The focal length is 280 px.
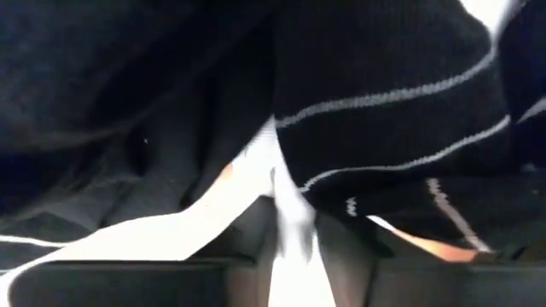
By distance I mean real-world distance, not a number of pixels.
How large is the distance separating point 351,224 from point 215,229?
62mm

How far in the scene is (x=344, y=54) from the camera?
7.6 centimetres

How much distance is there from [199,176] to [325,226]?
0.05 metres

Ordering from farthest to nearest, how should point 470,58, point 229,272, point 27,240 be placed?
1. point 27,240
2. point 470,58
3. point 229,272

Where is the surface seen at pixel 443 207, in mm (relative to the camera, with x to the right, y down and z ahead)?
(51, 16, 81)

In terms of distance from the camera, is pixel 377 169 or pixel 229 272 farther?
pixel 377 169

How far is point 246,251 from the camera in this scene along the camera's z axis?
0.06m

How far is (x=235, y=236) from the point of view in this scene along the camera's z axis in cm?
6.5

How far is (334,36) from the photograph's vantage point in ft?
0.24

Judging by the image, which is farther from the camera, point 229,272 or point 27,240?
point 27,240

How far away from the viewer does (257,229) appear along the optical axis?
2.76 inches

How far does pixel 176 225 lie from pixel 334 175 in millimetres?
71

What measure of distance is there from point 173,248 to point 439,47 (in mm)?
121

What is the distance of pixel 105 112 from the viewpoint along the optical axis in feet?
0.26

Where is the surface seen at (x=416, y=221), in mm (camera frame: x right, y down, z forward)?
(45, 21, 85)

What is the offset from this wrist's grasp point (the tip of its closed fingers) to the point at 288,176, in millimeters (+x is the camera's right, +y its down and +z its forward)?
(-5, -11, -14)

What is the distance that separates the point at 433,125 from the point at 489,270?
54 mm

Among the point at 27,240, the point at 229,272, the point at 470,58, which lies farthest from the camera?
the point at 27,240

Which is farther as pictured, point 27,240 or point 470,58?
point 27,240

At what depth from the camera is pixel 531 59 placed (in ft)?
0.28

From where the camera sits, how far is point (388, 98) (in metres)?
0.08

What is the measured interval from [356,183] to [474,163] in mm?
35

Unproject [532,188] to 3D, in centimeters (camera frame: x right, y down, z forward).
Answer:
(7.6, 1.0, 8.0)

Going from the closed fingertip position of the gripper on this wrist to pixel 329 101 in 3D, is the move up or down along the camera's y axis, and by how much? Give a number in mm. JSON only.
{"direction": "up", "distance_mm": 34}

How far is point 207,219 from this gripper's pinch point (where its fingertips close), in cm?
3.9

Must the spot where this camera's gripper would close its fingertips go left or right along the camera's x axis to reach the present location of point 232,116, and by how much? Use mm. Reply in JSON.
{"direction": "left", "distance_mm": 24}

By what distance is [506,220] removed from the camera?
8.0 cm
